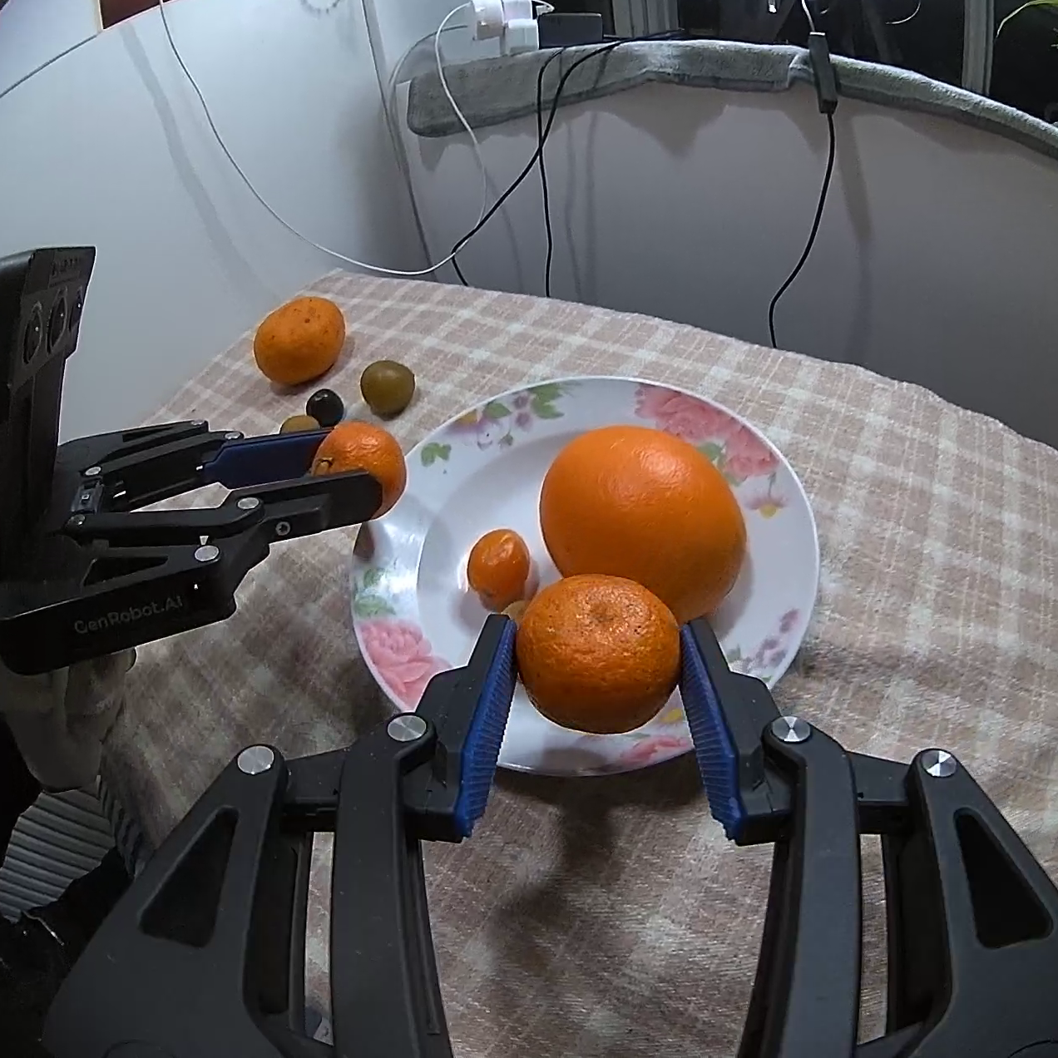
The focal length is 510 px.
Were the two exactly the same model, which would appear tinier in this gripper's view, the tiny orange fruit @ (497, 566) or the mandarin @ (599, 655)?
the tiny orange fruit
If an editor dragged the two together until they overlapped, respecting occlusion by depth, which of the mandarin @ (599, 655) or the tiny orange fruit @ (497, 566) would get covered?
the tiny orange fruit
